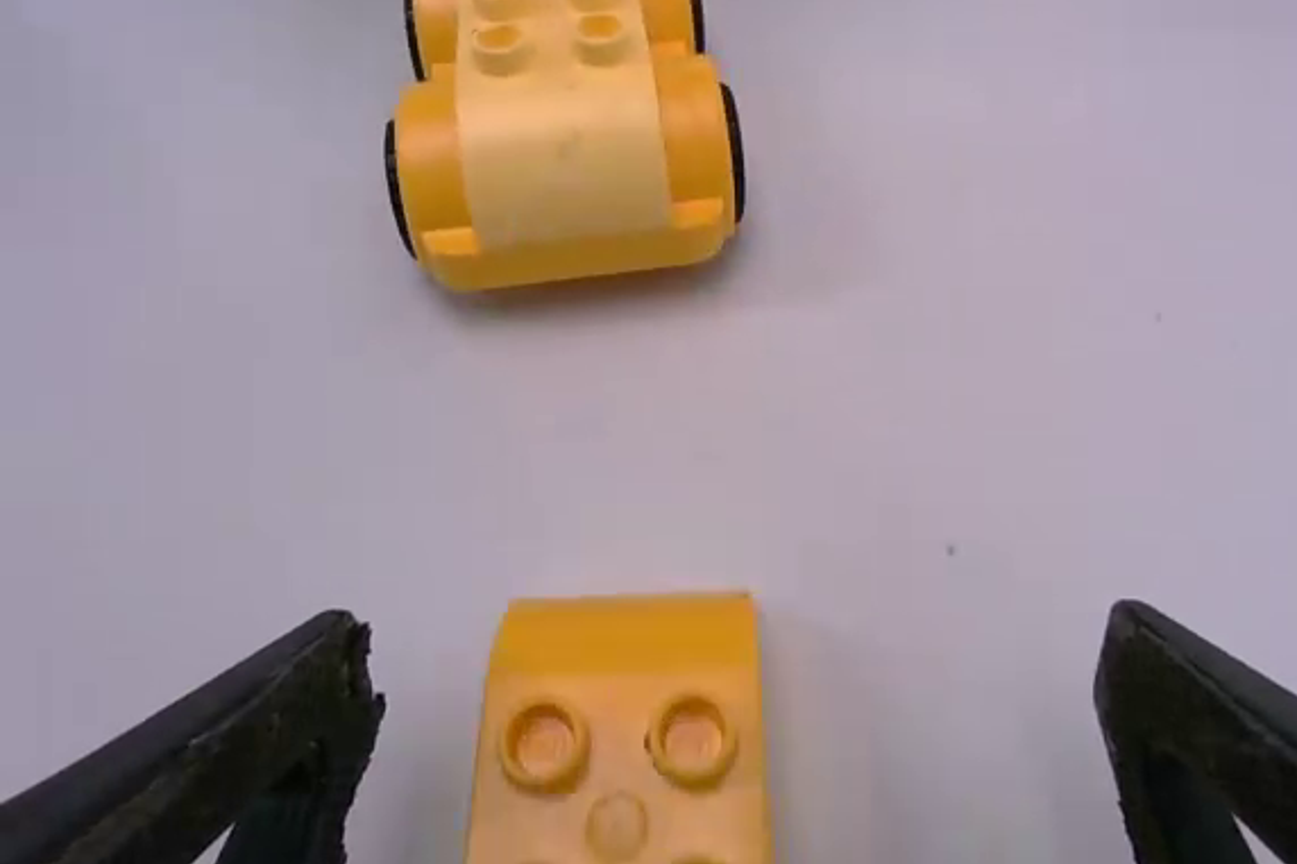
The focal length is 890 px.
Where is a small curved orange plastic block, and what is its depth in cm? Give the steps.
Location: (626, 645)
Endpoints: (479, 730), (763, 730)
Span in the image = 763 − 479 = 284 px
True span ≈ 3.1 cm
Distance = focal length × true span / span in the image = 890 × 3.1 / 284 = 9.7 cm
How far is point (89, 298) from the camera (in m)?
0.165
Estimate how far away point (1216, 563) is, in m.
0.131
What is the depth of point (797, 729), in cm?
11.7
